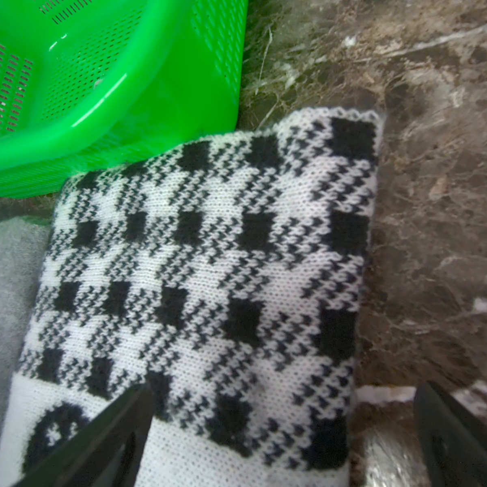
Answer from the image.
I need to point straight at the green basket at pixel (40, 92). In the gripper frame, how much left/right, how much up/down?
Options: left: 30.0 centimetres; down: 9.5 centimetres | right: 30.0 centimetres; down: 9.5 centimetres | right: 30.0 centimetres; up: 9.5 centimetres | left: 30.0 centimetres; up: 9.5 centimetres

left: 30.0 centimetres; up: 9.5 centimetres

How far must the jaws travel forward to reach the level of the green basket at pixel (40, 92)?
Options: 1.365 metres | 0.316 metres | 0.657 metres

0.316 metres

